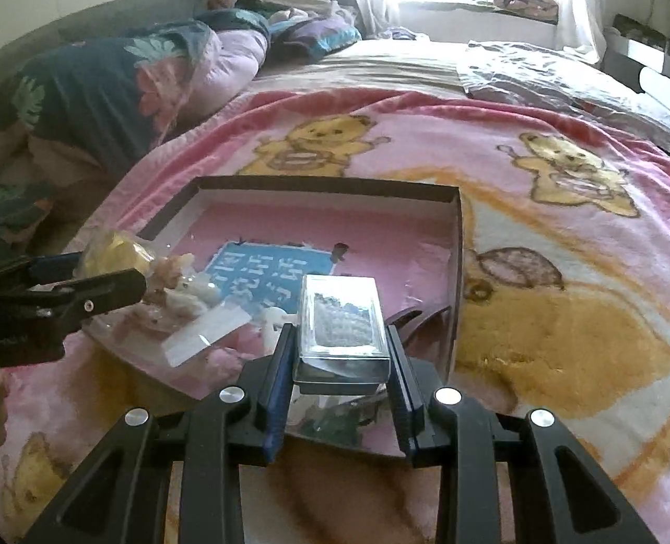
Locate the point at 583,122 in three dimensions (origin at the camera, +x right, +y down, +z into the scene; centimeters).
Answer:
(43.8, -25.6, 39.2)

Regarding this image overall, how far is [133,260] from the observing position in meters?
0.158

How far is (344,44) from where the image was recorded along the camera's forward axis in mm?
1116

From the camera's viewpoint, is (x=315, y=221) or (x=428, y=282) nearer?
(x=428, y=282)

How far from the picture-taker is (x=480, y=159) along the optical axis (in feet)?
1.180

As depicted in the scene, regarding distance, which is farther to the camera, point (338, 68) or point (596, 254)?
point (338, 68)

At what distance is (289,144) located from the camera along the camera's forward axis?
45.2cm

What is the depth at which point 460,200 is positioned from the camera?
24.8 cm

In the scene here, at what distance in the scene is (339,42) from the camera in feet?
3.537

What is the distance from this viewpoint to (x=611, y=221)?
253mm

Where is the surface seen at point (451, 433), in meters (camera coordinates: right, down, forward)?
(0.028, 0.039, 0.067)

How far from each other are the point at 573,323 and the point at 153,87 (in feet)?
2.096

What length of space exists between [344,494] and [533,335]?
0.164 meters

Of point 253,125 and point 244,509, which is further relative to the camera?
point 253,125

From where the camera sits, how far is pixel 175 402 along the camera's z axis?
19.6 cm

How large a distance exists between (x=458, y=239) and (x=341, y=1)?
2.440 m

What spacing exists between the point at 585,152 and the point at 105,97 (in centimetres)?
75.2
